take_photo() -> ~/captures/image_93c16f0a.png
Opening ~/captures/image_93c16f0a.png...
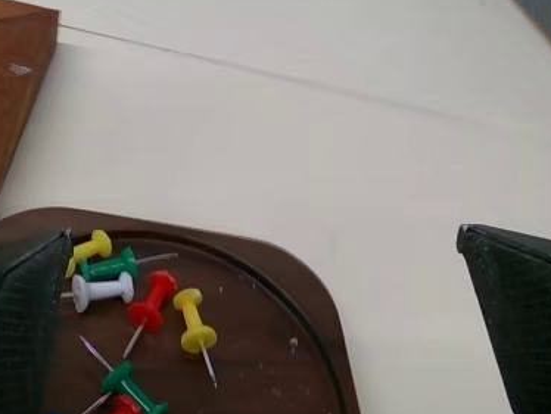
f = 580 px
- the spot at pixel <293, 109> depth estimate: 8.9 inches
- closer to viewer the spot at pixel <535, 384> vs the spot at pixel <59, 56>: the spot at pixel <535, 384>
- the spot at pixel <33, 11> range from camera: 7.6 inches
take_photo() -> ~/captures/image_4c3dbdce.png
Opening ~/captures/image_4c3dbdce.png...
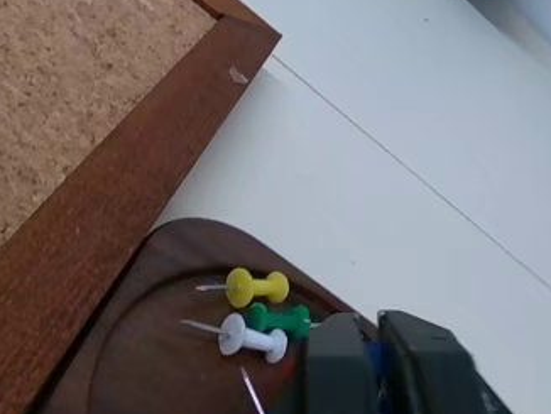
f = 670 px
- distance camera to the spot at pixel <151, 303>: 5.0 inches
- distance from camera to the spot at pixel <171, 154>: 6.0 inches
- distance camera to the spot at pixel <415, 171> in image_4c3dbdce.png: 10.1 inches
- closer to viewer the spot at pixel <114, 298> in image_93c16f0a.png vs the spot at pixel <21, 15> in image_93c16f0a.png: the spot at pixel <114, 298> in image_93c16f0a.png
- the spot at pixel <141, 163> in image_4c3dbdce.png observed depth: 5.6 inches
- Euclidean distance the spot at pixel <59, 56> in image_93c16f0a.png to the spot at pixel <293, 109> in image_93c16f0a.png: 3.5 inches
